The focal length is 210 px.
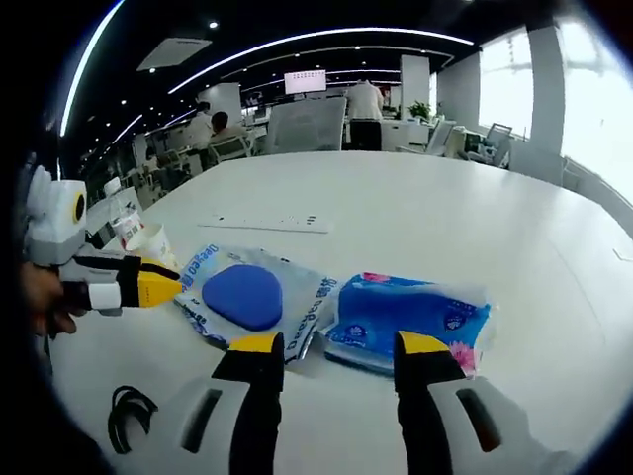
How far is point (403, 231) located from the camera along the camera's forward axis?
1.044 feet

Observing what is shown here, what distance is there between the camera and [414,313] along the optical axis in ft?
0.523

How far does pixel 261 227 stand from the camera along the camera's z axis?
0.355 meters

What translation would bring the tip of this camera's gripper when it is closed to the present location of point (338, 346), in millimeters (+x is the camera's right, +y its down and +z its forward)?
(-7, 32, 30)

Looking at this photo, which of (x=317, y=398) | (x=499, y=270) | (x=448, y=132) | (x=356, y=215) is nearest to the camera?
(x=317, y=398)

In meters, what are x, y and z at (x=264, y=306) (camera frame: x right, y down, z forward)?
(-0.069, 0.066, 0.197)

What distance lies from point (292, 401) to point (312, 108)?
1.089 metres

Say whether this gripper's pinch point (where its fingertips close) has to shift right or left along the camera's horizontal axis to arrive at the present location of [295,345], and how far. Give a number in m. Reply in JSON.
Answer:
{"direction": "left", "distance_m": 0.045}

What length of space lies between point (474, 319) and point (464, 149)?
105.54 inches

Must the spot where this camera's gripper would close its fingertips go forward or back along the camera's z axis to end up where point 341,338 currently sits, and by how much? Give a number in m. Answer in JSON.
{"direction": "forward", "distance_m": 0.032}

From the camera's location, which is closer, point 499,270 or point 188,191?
point 499,270

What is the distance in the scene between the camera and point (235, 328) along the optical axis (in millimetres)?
182

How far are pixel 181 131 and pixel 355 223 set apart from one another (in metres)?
5.459

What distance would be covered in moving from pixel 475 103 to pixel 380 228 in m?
4.210

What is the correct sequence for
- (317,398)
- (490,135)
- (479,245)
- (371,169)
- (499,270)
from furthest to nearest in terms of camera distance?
(490,135) → (371,169) → (479,245) → (499,270) → (317,398)

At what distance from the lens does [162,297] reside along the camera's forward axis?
14.0 centimetres

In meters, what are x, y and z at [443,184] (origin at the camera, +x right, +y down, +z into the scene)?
(0.290, -0.150, 0.482)

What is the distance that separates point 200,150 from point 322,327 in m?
3.759

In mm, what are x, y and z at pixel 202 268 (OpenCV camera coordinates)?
(-179, 37, 244)

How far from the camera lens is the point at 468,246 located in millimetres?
272

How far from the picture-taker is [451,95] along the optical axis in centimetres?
321.2

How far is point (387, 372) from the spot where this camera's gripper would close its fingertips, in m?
0.067

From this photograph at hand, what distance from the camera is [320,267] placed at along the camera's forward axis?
0.263 metres

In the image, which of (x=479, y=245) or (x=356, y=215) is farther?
(x=356, y=215)

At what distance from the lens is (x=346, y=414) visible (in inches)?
4.77

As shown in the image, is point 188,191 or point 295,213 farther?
point 188,191

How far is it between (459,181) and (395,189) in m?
0.232
